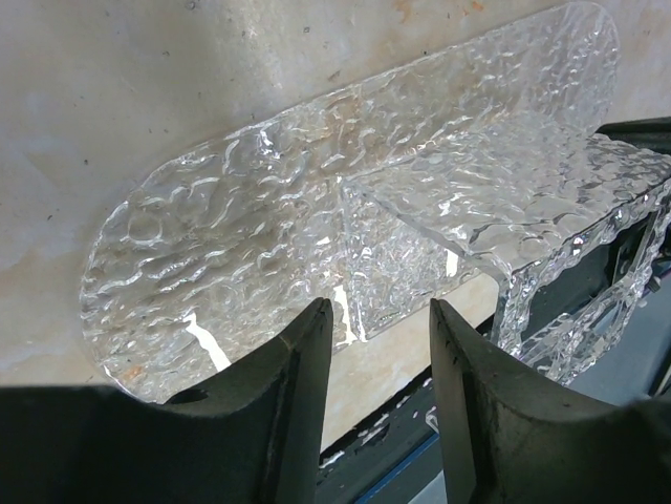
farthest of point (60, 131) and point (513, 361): Point (60, 131)
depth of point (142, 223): 14.6cm
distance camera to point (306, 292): 19.5cm
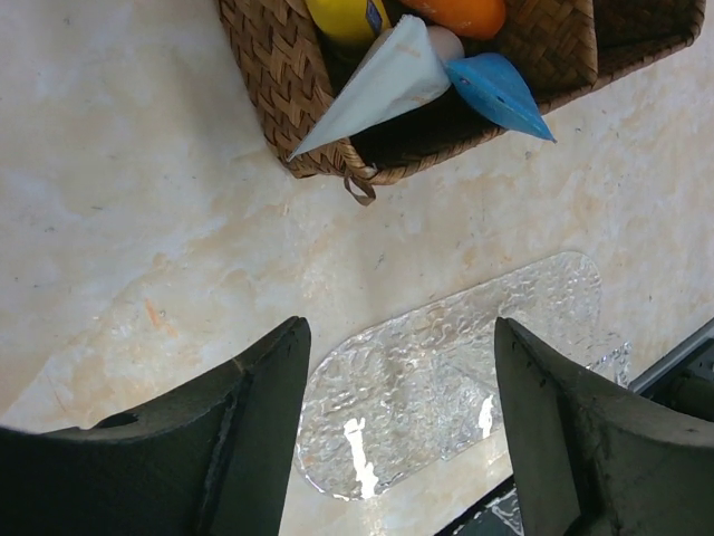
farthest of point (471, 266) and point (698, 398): Point (698, 398)
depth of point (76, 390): 22.3cm
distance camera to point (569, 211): 37.1cm
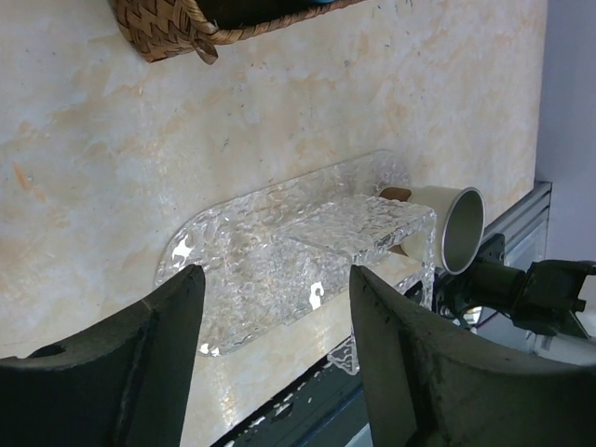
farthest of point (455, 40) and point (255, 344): Point (455, 40)
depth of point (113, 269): 24.0cm
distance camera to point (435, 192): 35.9cm
